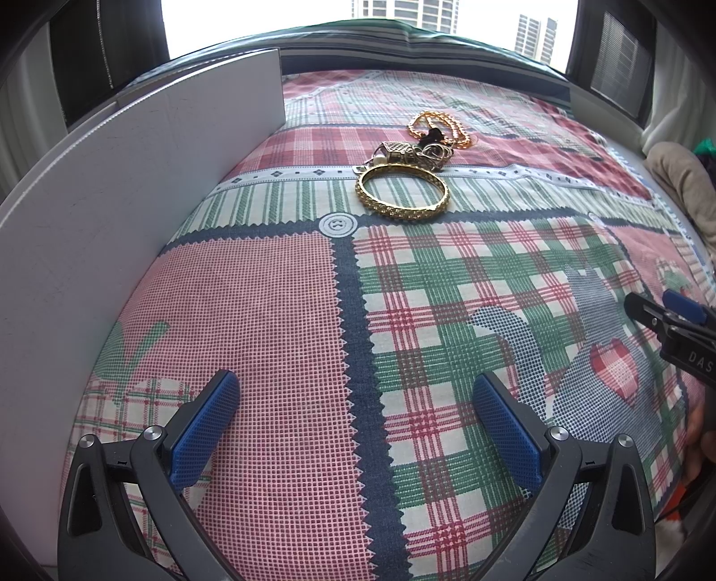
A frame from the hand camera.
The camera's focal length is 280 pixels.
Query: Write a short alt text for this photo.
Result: A gripper with blue pads reaches over a patchwork cloth with jewelry lying on it near a window.
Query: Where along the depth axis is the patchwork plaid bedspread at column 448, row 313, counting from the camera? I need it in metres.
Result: 0.130 m
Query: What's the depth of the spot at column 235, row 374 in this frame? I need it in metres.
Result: 0.105 m
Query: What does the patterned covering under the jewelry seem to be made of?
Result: It seems to be made of woven fabric.
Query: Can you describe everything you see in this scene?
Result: Your two gripper fingers, black with blue pads, are over a patchwork-patterned cloth with checks, plaids and a cat shape with a heart on it. Some jewelry, including a gold-colored bangle, lies further ahead, and a plain pale panel stands on the left. Tall buildings show through a bright window at the back, and part of another black and blue gripper is at the right edge.
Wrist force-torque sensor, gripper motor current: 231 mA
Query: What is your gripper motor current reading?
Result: 231 mA
